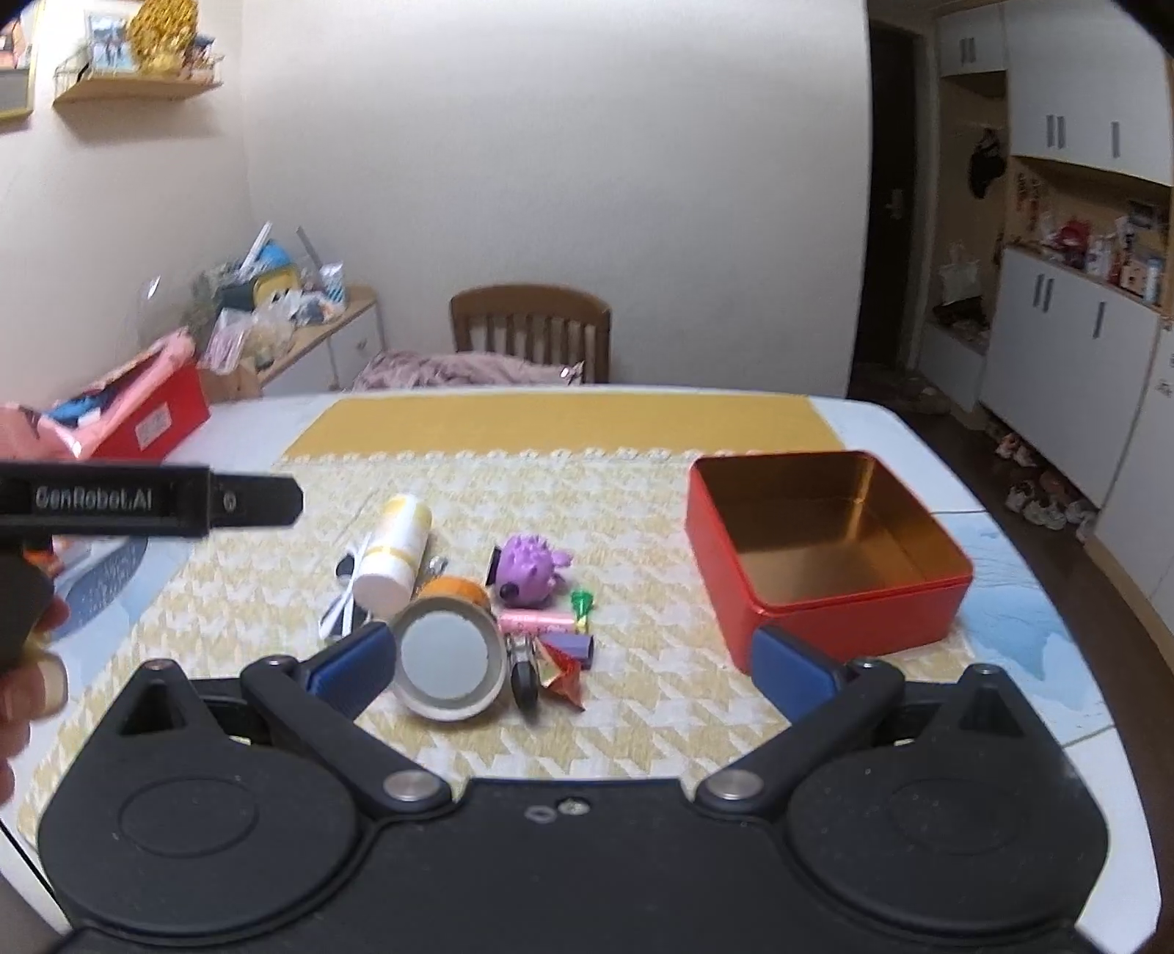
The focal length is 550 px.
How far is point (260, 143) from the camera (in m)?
1.05
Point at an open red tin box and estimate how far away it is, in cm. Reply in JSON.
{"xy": [825, 547], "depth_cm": 43.8}
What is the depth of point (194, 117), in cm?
80.4
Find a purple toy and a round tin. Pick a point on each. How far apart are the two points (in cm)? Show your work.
Purple toy: pixel (529, 569), depth ≈ 37.6 cm
Round tin: pixel (450, 657), depth ≈ 31.0 cm
Gap across the image ≈ 6.2 cm
Depth gap = 37.6 − 31.0 = 6.6 cm
Total distance = √(gap across the image² + depth gap²) = √(6.2² + 6.6²) = 9.1 cm
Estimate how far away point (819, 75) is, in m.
0.94
